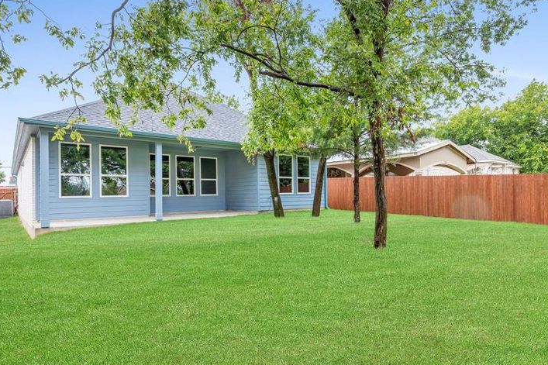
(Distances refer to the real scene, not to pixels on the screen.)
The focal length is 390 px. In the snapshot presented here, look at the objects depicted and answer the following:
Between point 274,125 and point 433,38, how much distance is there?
5.15 metres

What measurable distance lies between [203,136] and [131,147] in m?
2.19

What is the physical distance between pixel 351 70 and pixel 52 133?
7.96 meters

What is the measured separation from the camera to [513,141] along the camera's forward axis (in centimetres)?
2467

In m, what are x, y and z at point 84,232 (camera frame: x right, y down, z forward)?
(-4.24, 1.12, 9.04)

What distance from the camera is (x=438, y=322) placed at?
312cm

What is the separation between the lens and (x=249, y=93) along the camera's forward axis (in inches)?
362

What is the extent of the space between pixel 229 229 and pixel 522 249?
5954 millimetres

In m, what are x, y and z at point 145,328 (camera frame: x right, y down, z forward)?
(-1.01, 1.16, 3.18)

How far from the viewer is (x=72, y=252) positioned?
6.58m

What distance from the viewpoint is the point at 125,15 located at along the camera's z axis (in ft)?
19.1

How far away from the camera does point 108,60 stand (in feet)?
19.2

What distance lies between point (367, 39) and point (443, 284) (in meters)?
3.48

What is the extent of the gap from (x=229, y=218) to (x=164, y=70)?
6.37 meters

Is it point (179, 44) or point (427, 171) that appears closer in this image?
point (179, 44)

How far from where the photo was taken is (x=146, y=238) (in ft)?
26.3

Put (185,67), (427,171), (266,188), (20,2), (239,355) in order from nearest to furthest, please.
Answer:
1. (239,355)
2. (20,2)
3. (185,67)
4. (266,188)
5. (427,171)

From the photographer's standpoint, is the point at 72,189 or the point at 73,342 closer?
the point at 73,342

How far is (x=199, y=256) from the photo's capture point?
6012 mm

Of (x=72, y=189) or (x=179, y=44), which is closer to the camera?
(x=179, y=44)

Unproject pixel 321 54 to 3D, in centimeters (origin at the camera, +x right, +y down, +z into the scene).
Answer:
(81, -219, 652)

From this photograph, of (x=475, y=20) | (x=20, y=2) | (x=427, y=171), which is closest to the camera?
(x=20, y=2)

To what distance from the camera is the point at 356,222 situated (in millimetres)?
10365
